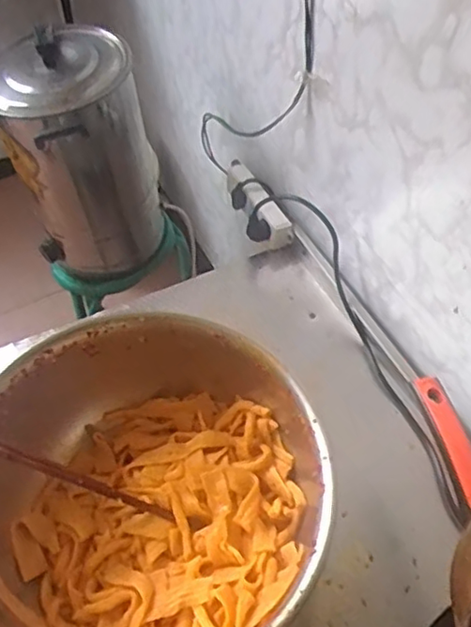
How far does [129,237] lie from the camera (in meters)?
1.176

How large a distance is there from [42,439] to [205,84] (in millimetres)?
693

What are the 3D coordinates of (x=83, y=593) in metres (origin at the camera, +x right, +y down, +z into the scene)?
(-0.166, 0.305, 0.675)

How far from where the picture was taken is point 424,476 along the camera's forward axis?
0.779 metres

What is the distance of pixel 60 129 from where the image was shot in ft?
2.979

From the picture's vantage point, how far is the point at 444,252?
0.682 meters

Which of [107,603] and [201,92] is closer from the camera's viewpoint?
[107,603]

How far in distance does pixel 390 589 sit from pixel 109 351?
0.421 meters

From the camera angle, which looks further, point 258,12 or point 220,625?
point 258,12

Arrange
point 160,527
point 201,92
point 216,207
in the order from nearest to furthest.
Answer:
point 160,527, point 201,92, point 216,207

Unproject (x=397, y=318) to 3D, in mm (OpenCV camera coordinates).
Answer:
(220, 7, 848)

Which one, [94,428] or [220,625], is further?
[94,428]

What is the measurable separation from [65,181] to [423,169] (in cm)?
61.3

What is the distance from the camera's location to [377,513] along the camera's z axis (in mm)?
755

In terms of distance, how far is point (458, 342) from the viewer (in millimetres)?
739

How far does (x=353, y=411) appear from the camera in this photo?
84.3 cm

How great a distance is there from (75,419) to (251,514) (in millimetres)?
253

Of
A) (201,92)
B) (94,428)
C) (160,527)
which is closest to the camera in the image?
(160,527)

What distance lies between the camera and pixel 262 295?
0.978 meters

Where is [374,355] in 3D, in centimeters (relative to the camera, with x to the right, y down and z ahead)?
(19.6, 5.8, 87.8)

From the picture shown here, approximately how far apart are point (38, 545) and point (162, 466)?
165mm

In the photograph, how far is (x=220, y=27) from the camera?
92.7 centimetres

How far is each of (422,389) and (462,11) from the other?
1.161 ft
